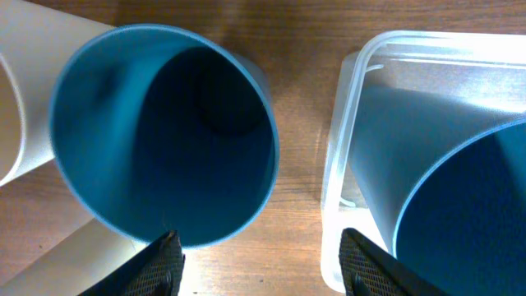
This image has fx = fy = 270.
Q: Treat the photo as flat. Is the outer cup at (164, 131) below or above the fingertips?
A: above
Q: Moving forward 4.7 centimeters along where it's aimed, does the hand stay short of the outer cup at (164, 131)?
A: yep
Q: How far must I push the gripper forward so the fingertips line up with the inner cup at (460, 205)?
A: about 5.8 centimeters
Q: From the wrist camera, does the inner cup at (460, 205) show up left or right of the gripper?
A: right
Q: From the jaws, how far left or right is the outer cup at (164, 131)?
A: left: 7.0 centimeters
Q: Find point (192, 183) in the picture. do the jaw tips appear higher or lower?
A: lower
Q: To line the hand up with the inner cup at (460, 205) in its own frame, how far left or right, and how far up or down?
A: right: 12.0 centimeters; down: 2.9 centimeters
